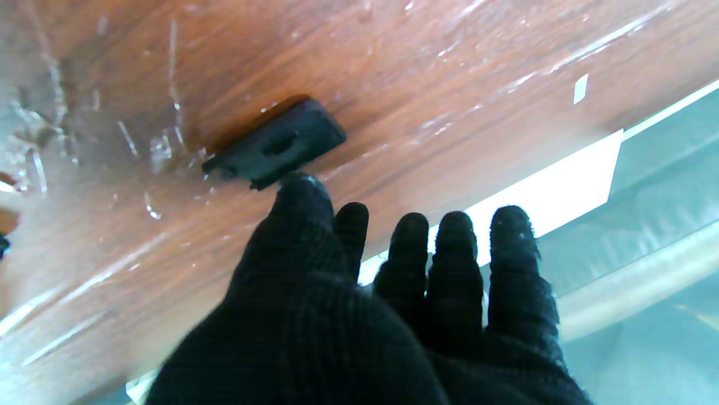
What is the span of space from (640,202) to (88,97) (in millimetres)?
541

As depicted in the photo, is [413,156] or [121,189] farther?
[413,156]

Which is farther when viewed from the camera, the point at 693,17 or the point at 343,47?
the point at 693,17

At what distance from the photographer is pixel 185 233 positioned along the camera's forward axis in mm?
182

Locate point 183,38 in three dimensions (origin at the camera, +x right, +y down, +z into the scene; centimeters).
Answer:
(-5.1, -4.7, 8.8)

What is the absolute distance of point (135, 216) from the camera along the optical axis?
0.150 metres

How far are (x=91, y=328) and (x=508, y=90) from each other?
14.04 inches

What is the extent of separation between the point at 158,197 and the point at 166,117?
2.06 inches

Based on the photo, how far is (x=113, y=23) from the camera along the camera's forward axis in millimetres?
78

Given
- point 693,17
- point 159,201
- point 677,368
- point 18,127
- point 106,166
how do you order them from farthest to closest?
point 677,368 > point 693,17 > point 159,201 > point 106,166 > point 18,127

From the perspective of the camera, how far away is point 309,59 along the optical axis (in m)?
0.113

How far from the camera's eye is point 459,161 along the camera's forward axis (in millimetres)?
255

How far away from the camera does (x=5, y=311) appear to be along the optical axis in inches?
6.92

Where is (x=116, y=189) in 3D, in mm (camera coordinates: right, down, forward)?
(-105, -5, 131)

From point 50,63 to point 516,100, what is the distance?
0.738 ft

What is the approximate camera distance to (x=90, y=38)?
7.8 centimetres

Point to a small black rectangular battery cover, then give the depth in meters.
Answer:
[278,143], 0.142 meters

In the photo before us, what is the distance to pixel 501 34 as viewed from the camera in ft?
0.458
